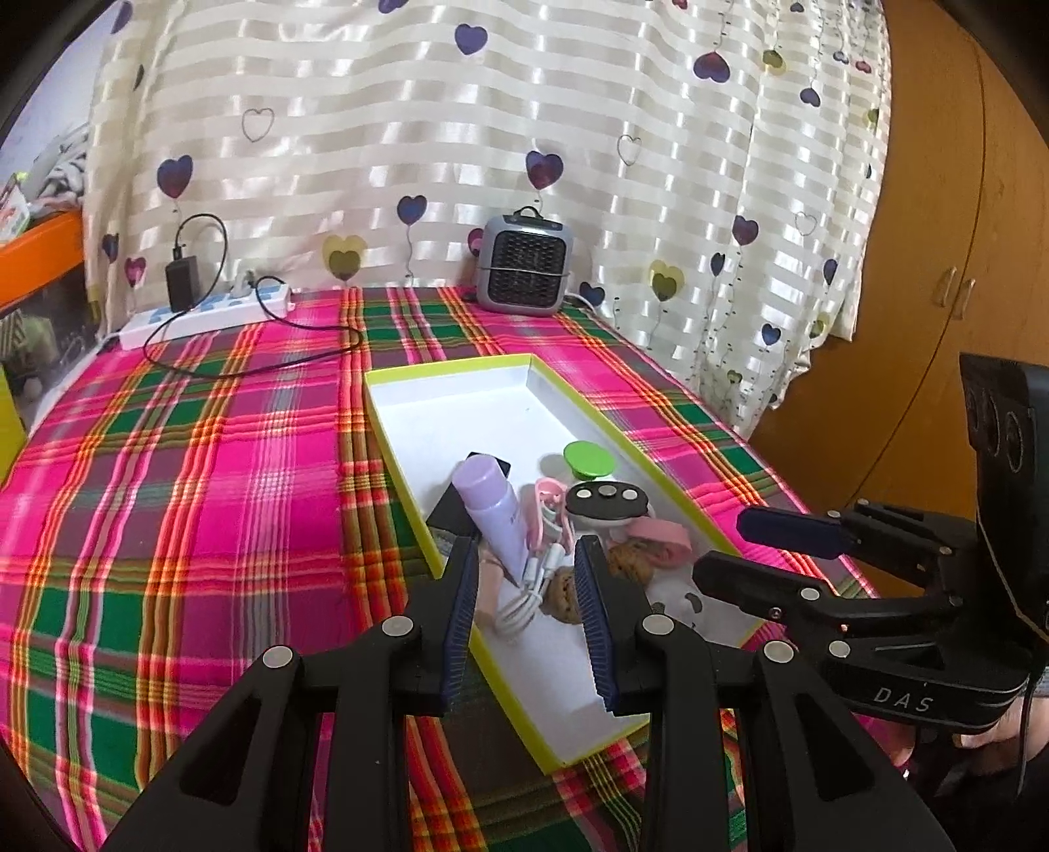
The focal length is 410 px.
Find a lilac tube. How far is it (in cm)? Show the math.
Position in the image: (494, 502)
Opposite edges: (478, 528), (519, 506)
Size in the image = sqrt((519 - 478)**2 + (528 - 506)**2) = 47 px
True size ~ 2.2 cm
Distance from the camera = focal length * true size / size in the image = 410 * 2.2 / 47 = 19.2 cm
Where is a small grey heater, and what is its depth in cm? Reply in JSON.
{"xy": [525, 266], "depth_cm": 48.1}
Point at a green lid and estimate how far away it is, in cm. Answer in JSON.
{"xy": [589, 457], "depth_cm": 25.0}
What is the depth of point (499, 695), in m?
0.144
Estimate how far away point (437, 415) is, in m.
0.309
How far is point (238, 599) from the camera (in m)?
0.159
